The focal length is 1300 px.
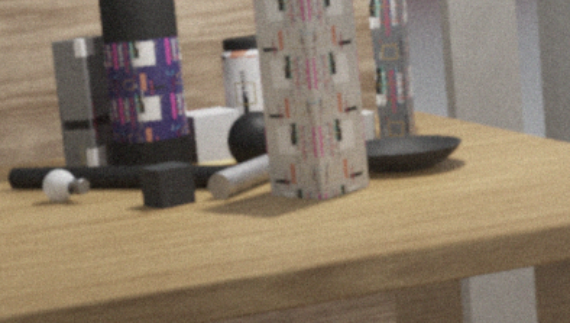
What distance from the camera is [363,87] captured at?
202.6 cm

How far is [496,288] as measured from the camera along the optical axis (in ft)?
9.482

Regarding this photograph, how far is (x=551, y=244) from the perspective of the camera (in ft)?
3.392

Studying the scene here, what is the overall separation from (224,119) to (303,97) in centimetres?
33.1

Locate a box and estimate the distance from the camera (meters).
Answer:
(392, 64), 1.497 meters

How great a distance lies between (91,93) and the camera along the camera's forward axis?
1501mm

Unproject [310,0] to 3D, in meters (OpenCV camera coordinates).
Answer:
(0.024, -0.151, 1.214)

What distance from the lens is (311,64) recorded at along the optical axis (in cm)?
121.9

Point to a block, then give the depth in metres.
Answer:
[210, 133], 1.544 metres

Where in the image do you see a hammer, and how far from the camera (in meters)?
[129,177], 1.392 meters

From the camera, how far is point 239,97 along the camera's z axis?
159.7cm

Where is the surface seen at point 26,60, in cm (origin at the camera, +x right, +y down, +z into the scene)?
(-37.3, -14.6, 187.1)

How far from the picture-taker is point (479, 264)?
1.017 m

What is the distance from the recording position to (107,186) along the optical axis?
1.410 metres
